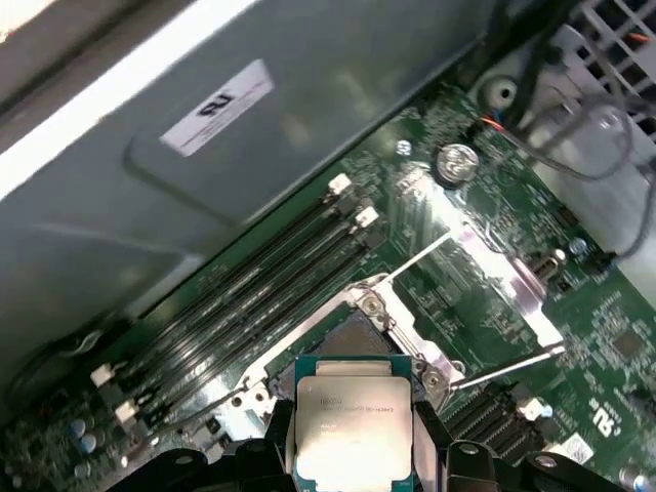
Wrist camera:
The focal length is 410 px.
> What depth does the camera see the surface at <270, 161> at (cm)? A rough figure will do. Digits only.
16
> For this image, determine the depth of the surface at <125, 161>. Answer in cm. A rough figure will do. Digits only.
9
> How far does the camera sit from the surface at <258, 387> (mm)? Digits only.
196
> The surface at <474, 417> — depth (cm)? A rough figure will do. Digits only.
19
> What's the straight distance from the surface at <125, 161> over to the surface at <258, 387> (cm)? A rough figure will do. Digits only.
14
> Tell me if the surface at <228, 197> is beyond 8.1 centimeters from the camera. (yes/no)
yes
